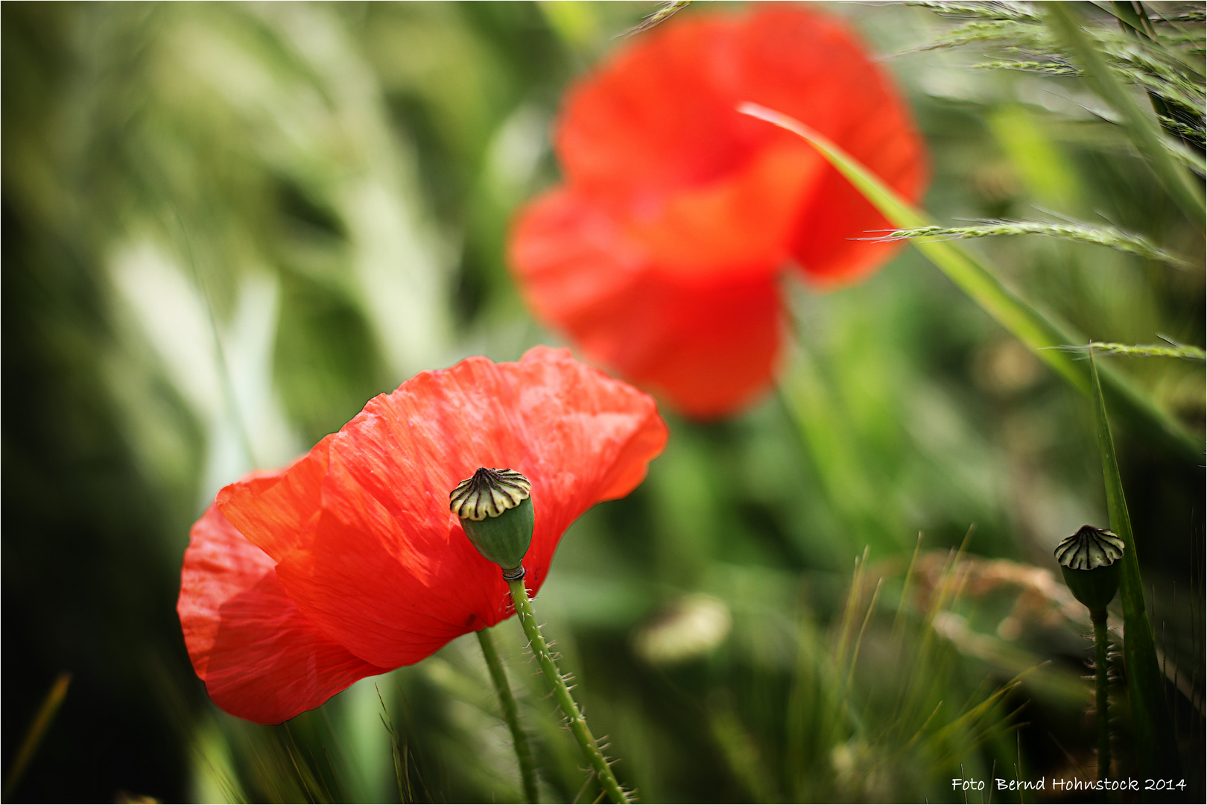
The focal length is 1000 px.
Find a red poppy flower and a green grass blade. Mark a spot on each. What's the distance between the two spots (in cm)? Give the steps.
Red poppy flower: pixel (395, 528), depth: about 14.0 cm
Green grass blade: pixel (995, 292), depth: about 17.5 cm
Gap across the image: about 10.4 cm
Depth gap = 17.5 - 14.0 = 3.5 cm
Total distance = sqrt(gap across the image^2 + depth gap^2) = sqrt(10.4^2 + 3.5^2) = 11.0 cm
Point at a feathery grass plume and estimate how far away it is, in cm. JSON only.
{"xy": [1051, 232], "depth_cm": 14.2}
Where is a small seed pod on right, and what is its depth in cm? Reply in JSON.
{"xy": [1091, 565], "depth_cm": 13.6}
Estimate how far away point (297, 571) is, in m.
0.14
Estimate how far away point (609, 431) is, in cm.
14.9
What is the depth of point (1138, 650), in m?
0.14
